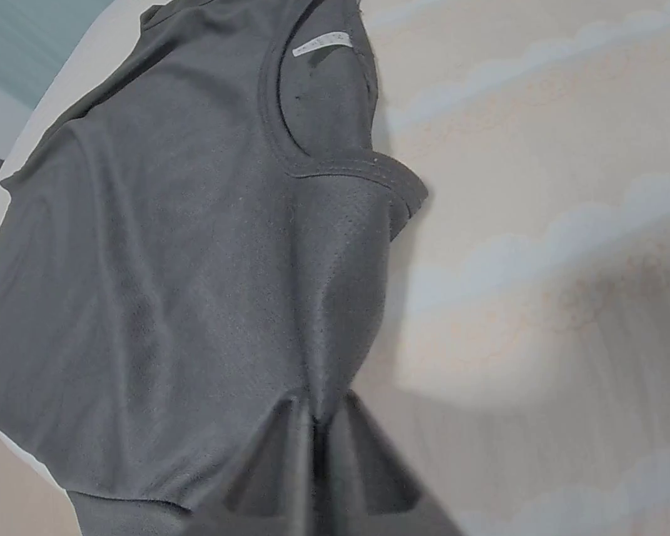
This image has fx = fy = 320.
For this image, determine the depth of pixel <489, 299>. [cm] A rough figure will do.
approx. 10cm

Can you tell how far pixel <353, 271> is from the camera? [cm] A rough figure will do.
approx. 10cm

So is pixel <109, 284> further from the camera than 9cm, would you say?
yes

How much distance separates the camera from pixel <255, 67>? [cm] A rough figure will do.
approx. 17cm

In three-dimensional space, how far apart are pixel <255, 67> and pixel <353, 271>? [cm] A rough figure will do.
approx. 15cm

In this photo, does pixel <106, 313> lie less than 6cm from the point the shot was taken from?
no

